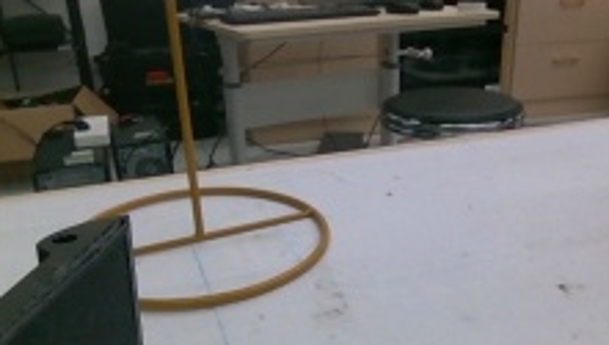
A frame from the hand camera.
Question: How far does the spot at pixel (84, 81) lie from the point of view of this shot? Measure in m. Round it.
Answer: 2.94 m

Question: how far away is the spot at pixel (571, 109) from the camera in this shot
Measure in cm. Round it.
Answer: 305 cm

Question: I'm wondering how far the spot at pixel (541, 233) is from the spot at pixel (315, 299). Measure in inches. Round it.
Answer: 6 in

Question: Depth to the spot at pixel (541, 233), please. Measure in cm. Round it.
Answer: 36 cm

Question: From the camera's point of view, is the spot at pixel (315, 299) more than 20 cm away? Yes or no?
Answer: Yes

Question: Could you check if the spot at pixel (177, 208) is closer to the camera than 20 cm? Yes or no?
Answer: No

